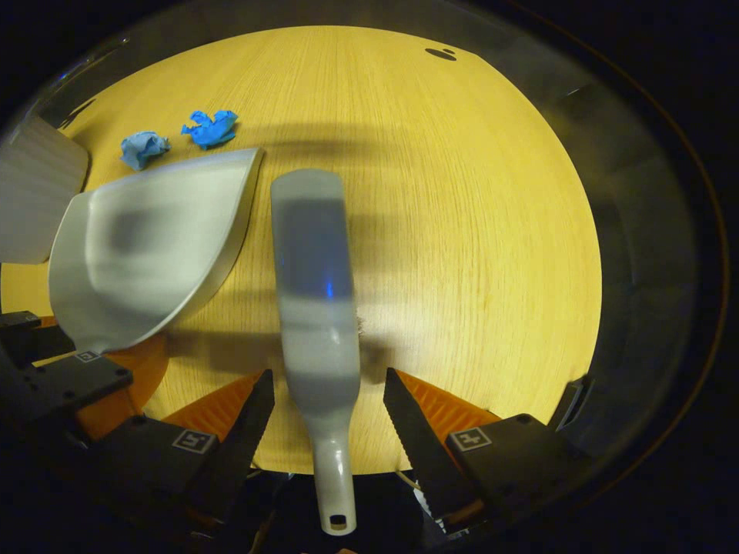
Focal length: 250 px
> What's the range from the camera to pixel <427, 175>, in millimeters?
Pixel <427, 175> sits about 169 mm away.
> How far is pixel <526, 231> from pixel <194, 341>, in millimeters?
That's roughly 281 mm.
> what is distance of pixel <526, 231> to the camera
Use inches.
Maybe 7.2 in.
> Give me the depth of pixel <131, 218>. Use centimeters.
Roughly 12.3 cm.
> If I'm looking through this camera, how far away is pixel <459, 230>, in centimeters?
Roughly 16.9 cm from the viewpoint.
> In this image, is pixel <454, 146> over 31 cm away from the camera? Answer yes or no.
no
